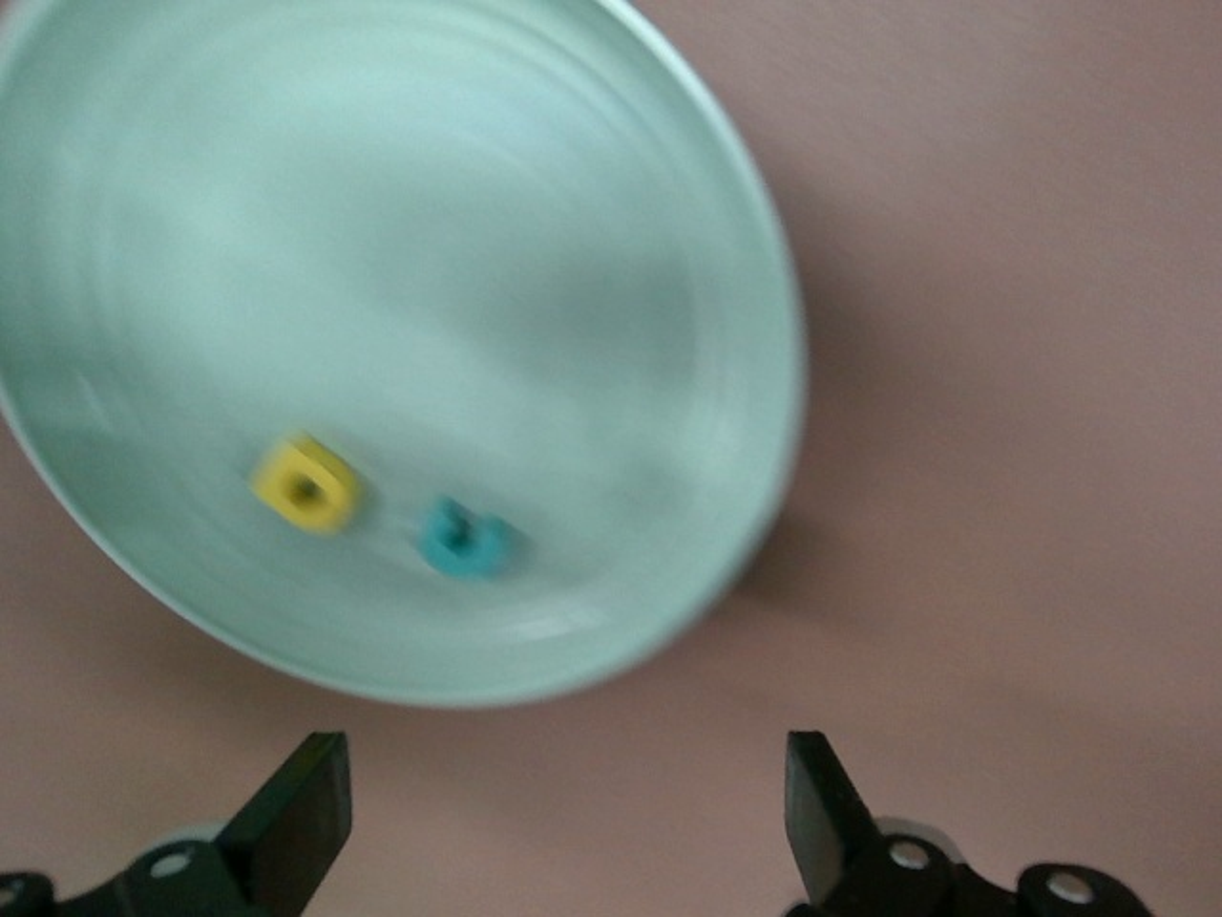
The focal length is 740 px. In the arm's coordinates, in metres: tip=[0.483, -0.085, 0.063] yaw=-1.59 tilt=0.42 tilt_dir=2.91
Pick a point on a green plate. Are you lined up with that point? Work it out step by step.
Green plate: at (382, 230)
Spot straight below the gripper: (596, 595)
Gap right in the image ≈ -0.052 m
Gap up in the image ≈ 0.099 m
Image right, in the arm's axes = (cos(yaw), sin(yaw)) = (cos(-1.59), sin(-1.59)) = (-0.019, -1.000)
Image up, in the arm's axes = (-sin(yaw), cos(yaw)) = (1.000, -0.019)
Move = gap right × image right + gap up × image up = -0.052 × (-0.019, -1.000) + 0.099 × (1.000, -0.019) = (0.100, 0.050) m
Goal = tip + move = (0.483, -0.085) + (0.100, 0.050) = (0.583, -0.035) m
Distance to move = √(0.100² + 0.050²) = 0.112 m
Lined up (within 0.02 m)? 0.112 ≥ 0.02, so no
